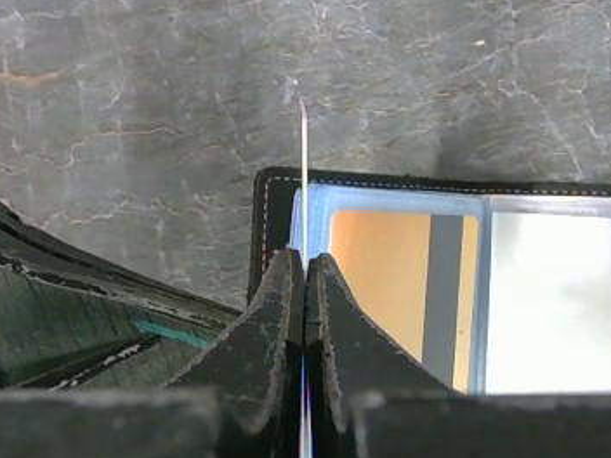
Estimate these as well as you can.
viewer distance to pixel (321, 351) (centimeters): 9.4
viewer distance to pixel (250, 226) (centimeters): 26.4
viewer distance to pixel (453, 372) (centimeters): 22.3
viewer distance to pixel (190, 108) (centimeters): 27.6
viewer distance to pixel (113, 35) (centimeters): 29.0
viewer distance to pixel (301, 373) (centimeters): 8.9
